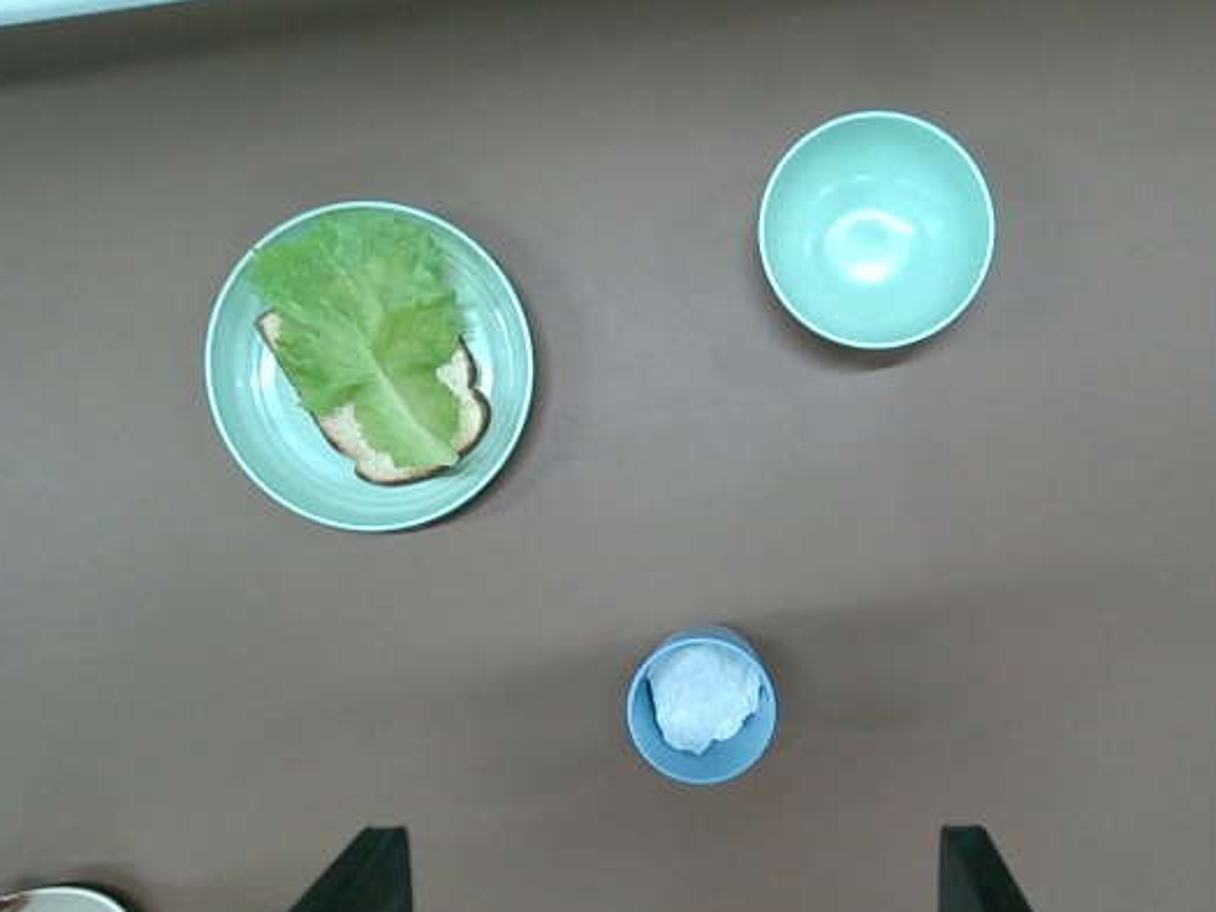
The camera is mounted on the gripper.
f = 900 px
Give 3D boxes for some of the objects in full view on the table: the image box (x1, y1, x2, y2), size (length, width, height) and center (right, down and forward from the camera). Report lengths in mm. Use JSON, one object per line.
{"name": "blue cup", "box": [625, 625, 776, 785], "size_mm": [81, 78, 100], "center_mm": [55, 136, 521]}
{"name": "mint green plate", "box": [204, 201, 535, 532], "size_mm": [200, 197, 21], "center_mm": [-144, -54, 588]}
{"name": "mint green bowl", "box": [757, 111, 996, 350], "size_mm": [133, 131, 44], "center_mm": [159, -134, 536]}

